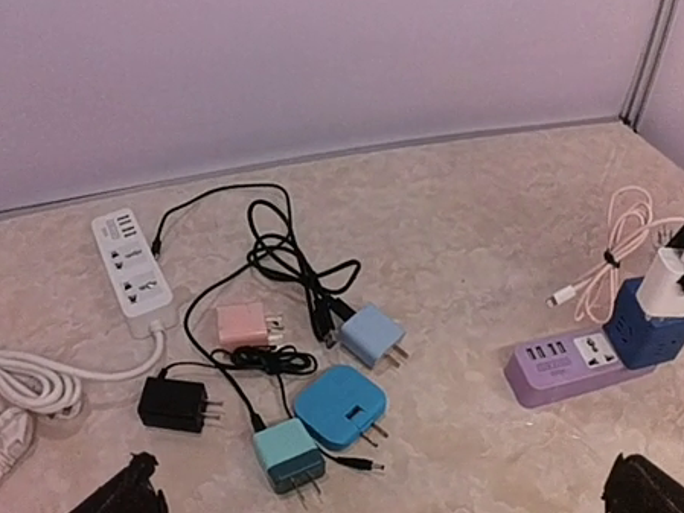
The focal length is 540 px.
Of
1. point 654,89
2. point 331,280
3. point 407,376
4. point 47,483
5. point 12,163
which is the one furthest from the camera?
point 654,89

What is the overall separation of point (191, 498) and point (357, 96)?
53.3 cm

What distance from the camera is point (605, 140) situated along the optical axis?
2.614 ft

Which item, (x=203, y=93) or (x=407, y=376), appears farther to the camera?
(x=203, y=93)

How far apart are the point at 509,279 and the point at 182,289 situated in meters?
0.336

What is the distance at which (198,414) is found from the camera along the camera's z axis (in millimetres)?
399

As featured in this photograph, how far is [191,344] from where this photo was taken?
470mm

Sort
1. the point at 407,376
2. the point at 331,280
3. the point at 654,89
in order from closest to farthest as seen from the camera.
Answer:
the point at 407,376 → the point at 331,280 → the point at 654,89

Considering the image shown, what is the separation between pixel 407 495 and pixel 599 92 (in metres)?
0.779

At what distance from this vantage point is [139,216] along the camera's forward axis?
597 millimetres

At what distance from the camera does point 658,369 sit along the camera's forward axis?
1.507 feet

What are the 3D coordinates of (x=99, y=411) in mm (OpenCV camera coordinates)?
(-205, 132, 411)

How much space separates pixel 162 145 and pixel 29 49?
0.209 meters

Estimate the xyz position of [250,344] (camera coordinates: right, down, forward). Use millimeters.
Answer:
(-79, 76, 455)

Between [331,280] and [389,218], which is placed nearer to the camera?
[331,280]

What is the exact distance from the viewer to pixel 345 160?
700 millimetres

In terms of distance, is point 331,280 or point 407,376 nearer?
point 407,376

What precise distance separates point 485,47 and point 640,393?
0.513 m

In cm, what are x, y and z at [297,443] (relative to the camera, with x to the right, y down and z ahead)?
(-3.3, 13.6, 37.6)

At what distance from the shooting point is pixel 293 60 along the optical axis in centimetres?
63.2

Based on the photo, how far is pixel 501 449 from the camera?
0.402m

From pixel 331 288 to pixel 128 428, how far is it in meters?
0.235

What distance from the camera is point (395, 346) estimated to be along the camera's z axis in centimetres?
46.5
